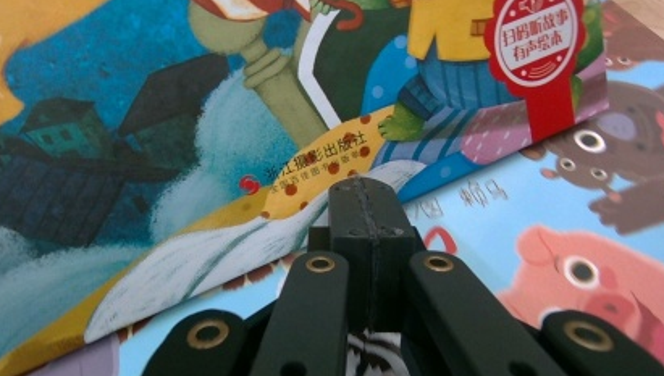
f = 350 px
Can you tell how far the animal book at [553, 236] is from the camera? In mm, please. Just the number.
107
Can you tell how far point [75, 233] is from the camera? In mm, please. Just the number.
93
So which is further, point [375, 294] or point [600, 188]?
point [600, 188]
